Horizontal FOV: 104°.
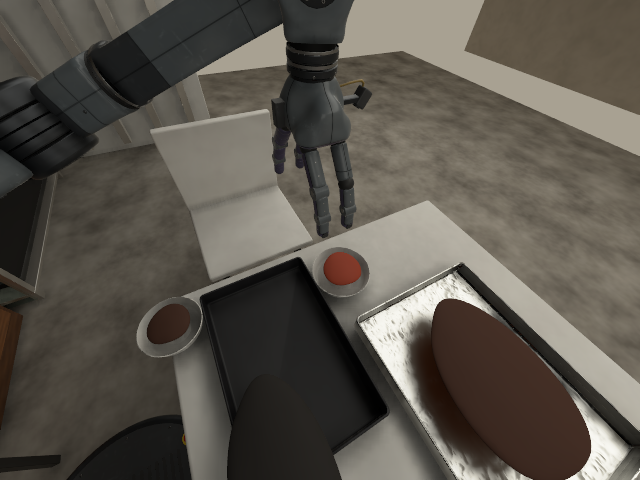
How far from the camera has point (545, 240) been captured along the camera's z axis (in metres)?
1.86

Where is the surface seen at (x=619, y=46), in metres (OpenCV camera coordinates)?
(4.039, -2.610, 3.352)

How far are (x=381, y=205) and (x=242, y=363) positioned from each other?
1.70 meters

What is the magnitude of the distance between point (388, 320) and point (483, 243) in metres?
1.56

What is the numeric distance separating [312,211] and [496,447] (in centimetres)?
165.8

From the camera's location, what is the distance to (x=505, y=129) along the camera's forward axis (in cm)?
296.3

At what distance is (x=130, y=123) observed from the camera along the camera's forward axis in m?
2.23

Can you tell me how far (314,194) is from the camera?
33.6cm

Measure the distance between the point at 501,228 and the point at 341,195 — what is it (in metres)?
2.08

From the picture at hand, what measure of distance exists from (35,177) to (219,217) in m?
0.89

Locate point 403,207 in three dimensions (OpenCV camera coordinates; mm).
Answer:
(679, -264, 2021)

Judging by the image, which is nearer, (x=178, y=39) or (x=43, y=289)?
(x=178, y=39)

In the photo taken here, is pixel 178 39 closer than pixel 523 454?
Yes

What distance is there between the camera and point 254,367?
0.56 m

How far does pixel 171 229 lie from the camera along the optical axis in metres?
1.77

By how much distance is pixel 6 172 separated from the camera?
311 millimetres

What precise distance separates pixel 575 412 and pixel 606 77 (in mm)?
5413

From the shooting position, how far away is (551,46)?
12.874ft

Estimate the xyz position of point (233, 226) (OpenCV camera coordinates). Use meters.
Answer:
(-0.417, -0.065, 1.197)

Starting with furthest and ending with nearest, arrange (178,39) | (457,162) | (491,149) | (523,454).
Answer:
(491,149)
(457,162)
(523,454)
(178,39)

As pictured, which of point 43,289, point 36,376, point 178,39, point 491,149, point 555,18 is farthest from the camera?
point 555,18

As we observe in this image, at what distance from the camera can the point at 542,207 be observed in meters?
2.10

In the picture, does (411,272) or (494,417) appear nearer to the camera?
(494,417)
